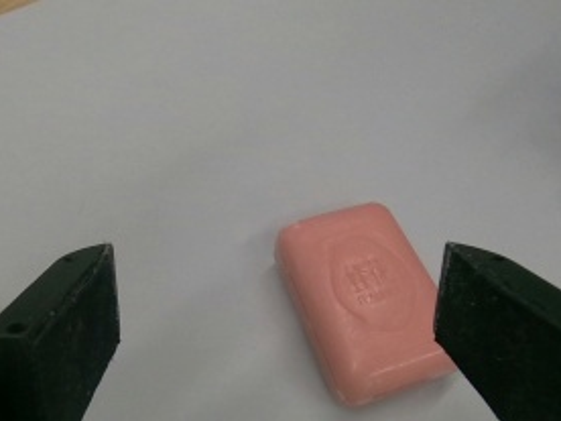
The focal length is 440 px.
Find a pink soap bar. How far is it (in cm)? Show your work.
Position in the image: (358, 281)
Edge pixels: (332, 213), (401, 387)
Size in pixels = sqrt((401 - 332)**2 + (387 - 213)**2) = 187 px
True size ~ 7.4 cm
Depth = focal length * true size / size in pixels = 440 * 7.4 / 187 = 17.4 cm
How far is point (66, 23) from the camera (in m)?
0.311
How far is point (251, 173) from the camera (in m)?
0.238
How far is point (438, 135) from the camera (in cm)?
25.3
